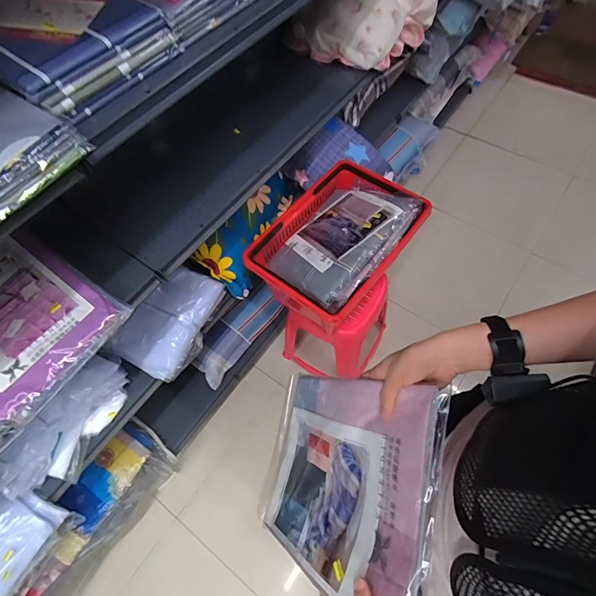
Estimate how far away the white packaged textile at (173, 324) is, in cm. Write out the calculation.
Edges: (200, 274), (141, 370)
Actual span ≈ 33.3 cm
Apparent span = sqrt((200 - 141)^2 + (370 - 274)^2) = 113 px
Focal length ≈ 380 px
Distance from the camera = focal length * actual span / apparent span = 380 * 33.3 / 113 = 112.0 cm
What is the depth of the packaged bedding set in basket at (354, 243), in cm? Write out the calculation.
Edges: (401, 194), (309, 299)
Actual span ≈ 39.2 cm
Apparent span = sqrt((401 - 309)^2 + (299 - 194)^2) = 140 px
Distance from the camera = focal length * actual span / apparent span = 380 * 39.2 / 140 = 106.4 cm
